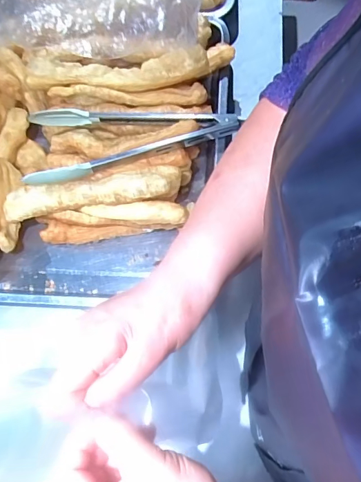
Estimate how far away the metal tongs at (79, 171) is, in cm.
55.3
